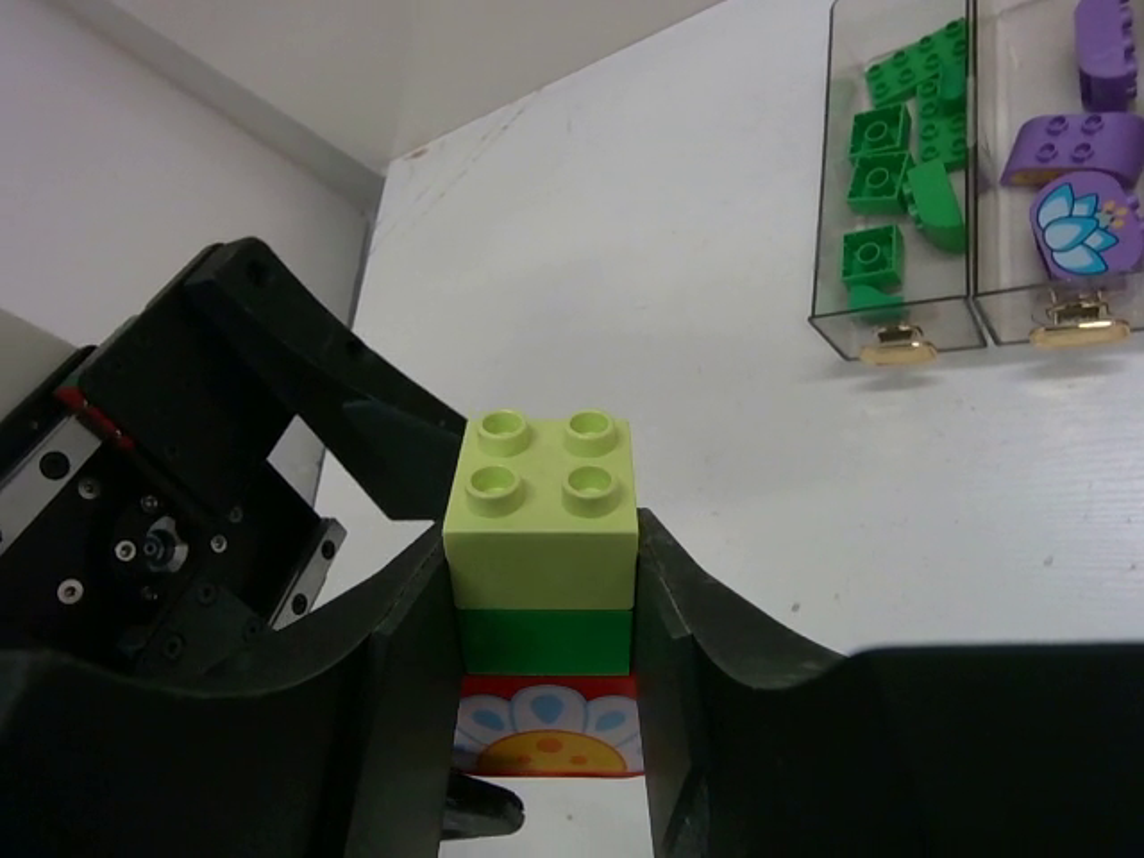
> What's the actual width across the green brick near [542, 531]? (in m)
0.03 m
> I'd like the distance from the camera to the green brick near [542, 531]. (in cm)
11 cm
